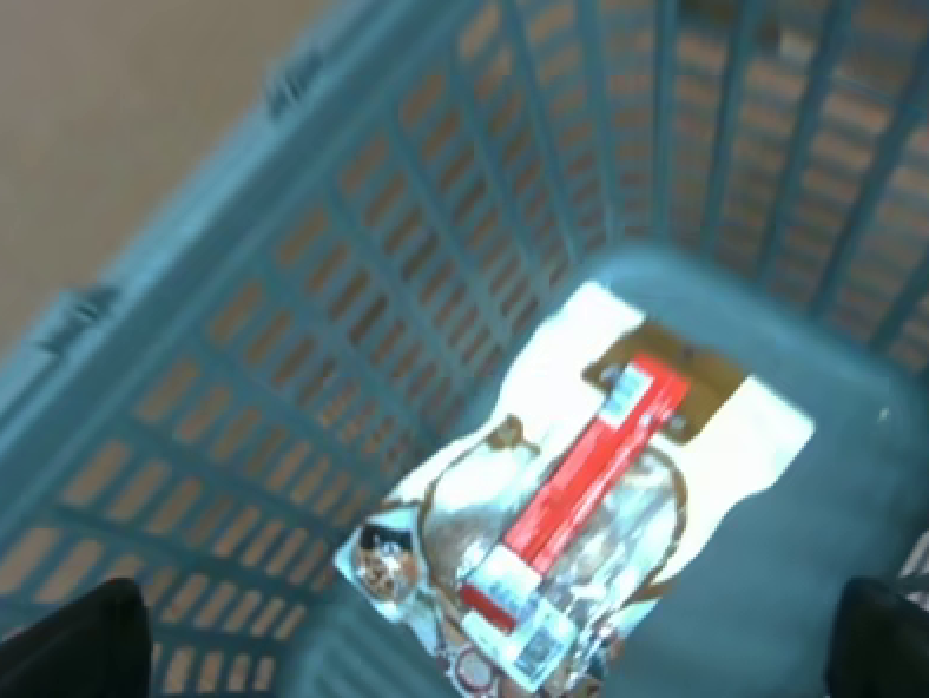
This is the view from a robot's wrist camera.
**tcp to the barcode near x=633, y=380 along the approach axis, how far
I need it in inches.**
12.0 inches

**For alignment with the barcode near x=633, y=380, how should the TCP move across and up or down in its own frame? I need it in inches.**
Right: 3.4 inches and down: 5.1 inches

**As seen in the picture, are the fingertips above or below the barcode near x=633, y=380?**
Below

